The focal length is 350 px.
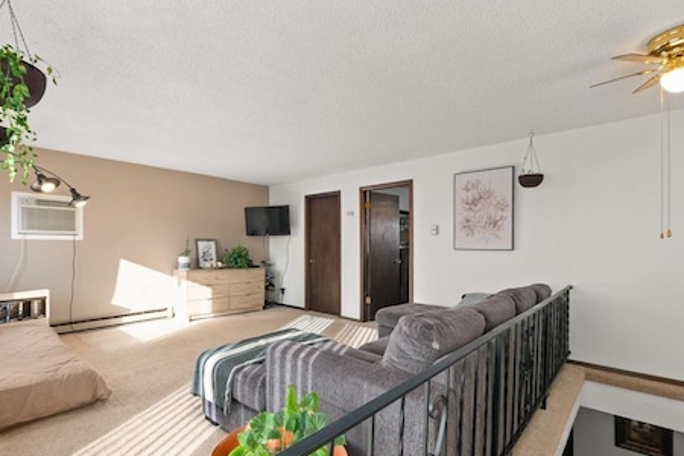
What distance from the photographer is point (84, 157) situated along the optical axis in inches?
163

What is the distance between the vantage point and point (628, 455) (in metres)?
3.57

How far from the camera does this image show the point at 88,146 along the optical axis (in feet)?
12.2

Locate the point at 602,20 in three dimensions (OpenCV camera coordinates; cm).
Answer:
(124, -101, 196)

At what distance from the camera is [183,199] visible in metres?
5.24

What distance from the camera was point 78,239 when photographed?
4.07m

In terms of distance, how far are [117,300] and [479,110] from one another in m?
4.85

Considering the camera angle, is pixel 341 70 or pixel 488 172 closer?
pixel 341 70

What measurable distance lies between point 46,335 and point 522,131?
4908mm

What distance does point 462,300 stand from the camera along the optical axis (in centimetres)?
391

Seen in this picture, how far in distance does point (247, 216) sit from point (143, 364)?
3331mm

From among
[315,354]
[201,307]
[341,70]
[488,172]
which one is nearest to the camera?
[315,354]

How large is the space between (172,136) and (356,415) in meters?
3.44

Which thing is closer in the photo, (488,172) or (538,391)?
(538,391)

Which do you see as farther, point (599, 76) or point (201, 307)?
point (201, 307)

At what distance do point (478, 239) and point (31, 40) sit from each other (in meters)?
4.16

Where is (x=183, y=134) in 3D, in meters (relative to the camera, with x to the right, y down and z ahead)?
(-1.64, -0.94, 3.37)

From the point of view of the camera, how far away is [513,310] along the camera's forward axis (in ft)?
7.20

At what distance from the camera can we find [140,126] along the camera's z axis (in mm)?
3115

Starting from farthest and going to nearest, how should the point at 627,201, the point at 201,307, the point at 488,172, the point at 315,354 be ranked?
the point at 201,307
the point at 488,172
the point at 627,201
the point at 315,354

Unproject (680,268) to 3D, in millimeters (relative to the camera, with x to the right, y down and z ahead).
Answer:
(2671, 347, 3231)

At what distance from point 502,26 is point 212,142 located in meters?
2.80

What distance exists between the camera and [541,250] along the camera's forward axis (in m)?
3.82
